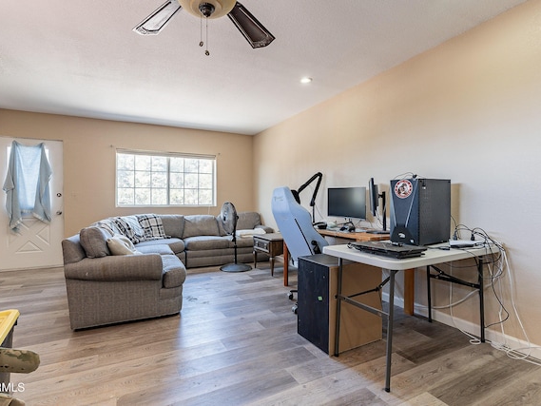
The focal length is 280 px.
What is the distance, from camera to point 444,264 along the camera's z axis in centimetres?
263

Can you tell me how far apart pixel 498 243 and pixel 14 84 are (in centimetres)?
522

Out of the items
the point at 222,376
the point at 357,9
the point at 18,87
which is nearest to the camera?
the point at 222,376

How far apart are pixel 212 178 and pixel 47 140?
2831 millimetres

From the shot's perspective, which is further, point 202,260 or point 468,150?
point 202,260

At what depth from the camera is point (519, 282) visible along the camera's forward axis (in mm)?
2164

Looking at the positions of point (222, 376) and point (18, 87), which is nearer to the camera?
point (222, 376)

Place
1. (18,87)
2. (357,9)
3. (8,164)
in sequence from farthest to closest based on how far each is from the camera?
(8,164), (18,87), (357,9)

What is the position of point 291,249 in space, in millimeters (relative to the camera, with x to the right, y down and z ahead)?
(204, 462, 2832)

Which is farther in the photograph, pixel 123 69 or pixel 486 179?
pixel 123 69

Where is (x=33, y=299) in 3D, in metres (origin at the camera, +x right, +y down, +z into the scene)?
(-2.59, 1.06, 3.02)

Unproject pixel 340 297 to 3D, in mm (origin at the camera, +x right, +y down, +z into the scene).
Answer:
(489, 658, 2006)

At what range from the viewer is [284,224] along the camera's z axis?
2653 mm

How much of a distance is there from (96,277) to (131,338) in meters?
0.60

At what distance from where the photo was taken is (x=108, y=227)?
3340mm

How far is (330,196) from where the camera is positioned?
12.4ft

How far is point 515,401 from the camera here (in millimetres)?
1616

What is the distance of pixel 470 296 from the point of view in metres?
2.44

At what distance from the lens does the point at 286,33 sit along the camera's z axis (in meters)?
2.39

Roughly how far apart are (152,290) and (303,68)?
2.70 m

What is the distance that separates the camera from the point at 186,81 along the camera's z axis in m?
3.31

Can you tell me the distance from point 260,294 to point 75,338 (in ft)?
5.92

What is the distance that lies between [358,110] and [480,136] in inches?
55.6
